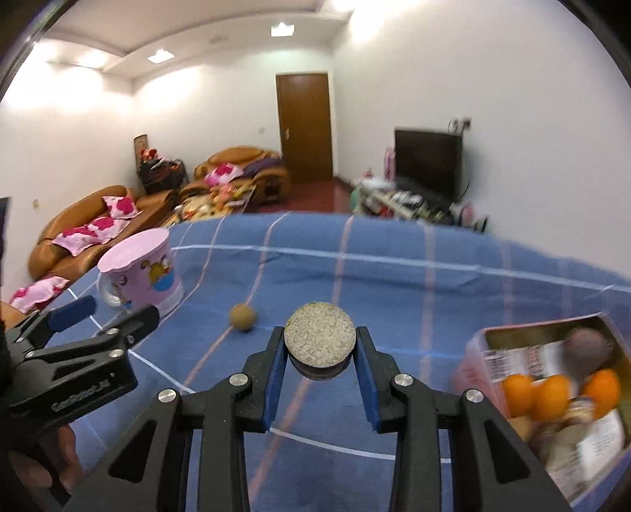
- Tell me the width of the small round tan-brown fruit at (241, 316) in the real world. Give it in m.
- 0.027 meters.
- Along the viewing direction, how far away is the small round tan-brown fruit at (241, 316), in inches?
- 8.3 inches.
